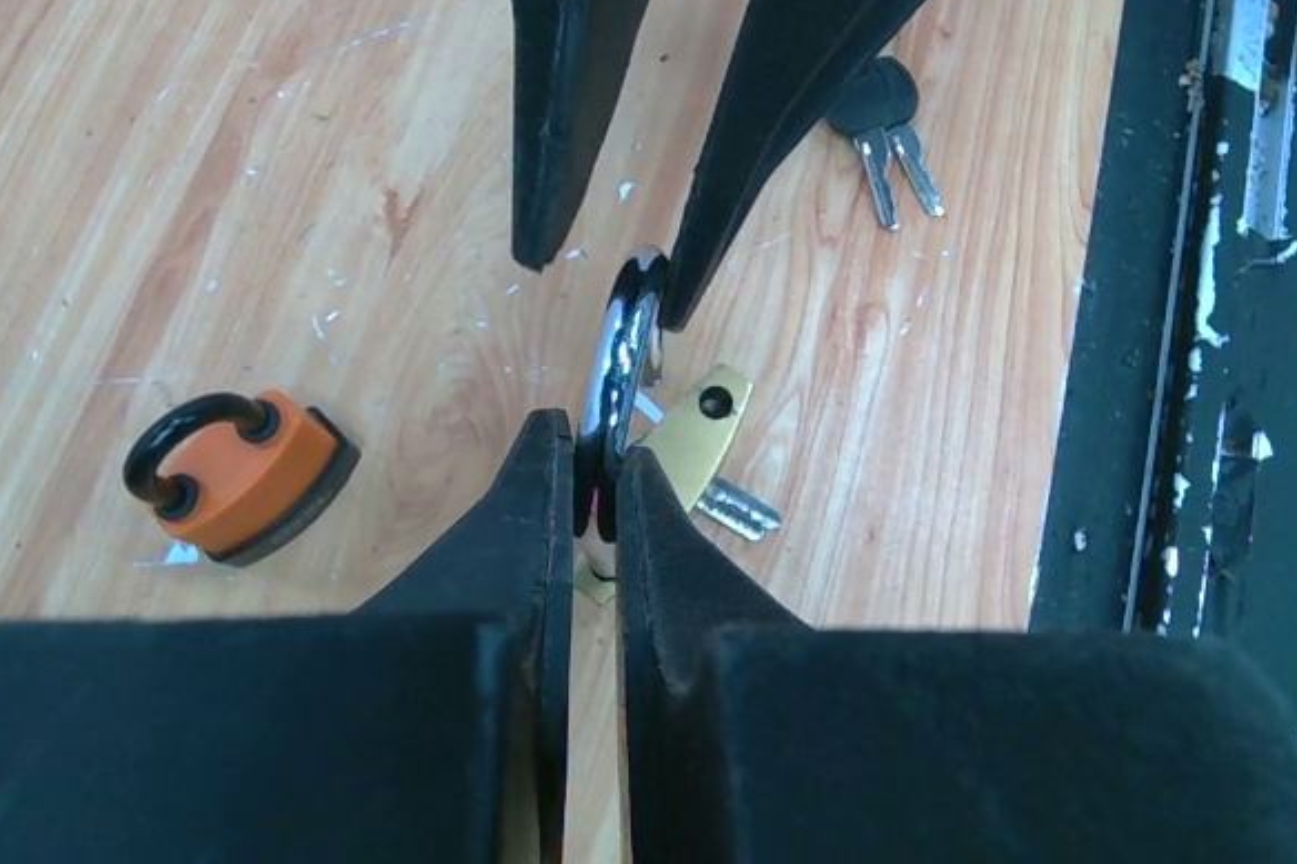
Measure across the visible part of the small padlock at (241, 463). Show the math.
Actual size ≈ 4.1 cm
Edges: (171, 534), (298, 407)
Size in the image = √((298 − 171)² + (534 − 407)²) = 180 px
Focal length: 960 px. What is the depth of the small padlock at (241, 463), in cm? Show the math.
Distance from the camera = focal length × actual size ÷ size in the image = 960 × 4.1 ÷ 180 = 21.9 cm
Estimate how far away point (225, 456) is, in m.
0.23
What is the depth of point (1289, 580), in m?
0.25
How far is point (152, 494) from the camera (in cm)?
21.1
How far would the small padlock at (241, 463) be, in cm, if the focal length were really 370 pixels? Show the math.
Distance from the camera = focal length × actual size ÷ size in the image = 370 × 4.1 ÷ 180 = 8.4 cm
